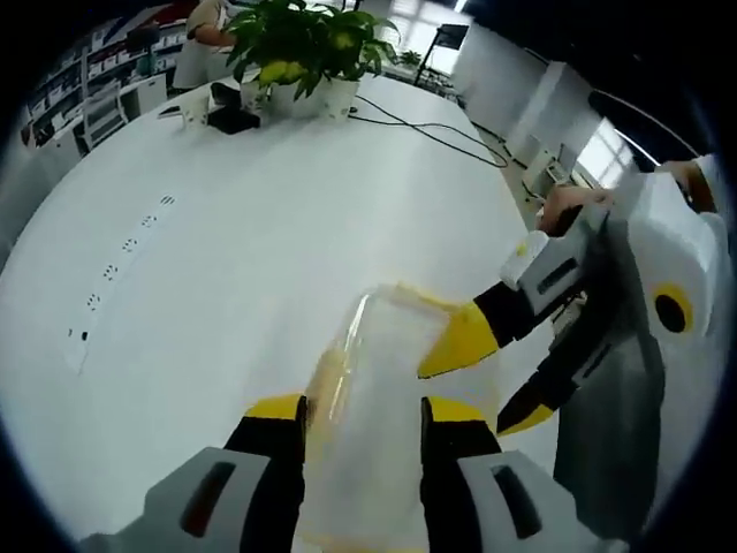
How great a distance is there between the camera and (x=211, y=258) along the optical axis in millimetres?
215

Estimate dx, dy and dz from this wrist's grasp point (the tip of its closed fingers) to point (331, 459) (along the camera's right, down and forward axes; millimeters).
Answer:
(-23, 84, 28)

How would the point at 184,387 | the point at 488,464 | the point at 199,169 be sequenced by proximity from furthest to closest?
the point at 199,169
the point at 184,387
the point at 488,464

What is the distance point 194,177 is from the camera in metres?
0.271

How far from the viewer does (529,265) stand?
0.091 metres

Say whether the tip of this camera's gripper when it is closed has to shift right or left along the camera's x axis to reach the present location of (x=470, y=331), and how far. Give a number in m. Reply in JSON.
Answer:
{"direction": "right", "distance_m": 0.053}

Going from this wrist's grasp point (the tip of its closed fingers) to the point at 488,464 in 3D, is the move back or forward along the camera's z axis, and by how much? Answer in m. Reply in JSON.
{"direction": "back", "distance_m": 0.076}

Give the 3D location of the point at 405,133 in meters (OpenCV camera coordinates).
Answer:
(0.105, -0.386, 0.523)

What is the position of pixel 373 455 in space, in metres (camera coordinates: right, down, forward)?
(0.008, 0.137, 0.162)

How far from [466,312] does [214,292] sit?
0.690 ft

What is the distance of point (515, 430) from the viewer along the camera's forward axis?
0.119 metres

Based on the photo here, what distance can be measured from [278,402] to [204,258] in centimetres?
19.4

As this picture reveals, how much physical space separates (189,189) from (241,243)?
0.485 ft

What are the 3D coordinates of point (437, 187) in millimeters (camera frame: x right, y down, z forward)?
(130, -176, 398)

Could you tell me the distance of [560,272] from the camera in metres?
0.087

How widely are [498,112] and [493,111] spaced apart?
0.102 metres

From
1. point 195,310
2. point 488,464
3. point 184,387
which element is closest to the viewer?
point 488,464

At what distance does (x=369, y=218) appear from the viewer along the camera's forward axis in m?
0.302

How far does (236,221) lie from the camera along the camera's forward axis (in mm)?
248

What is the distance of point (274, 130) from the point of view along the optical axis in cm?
38.7

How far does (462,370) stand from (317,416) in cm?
14.7

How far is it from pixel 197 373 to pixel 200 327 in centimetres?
4.2

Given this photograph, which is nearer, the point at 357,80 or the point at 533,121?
the point at 357,80

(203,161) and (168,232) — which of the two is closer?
(168,232)

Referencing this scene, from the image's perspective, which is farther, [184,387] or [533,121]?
[533,121]

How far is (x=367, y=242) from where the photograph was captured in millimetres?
278

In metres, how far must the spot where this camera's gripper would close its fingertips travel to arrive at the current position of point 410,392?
0.097
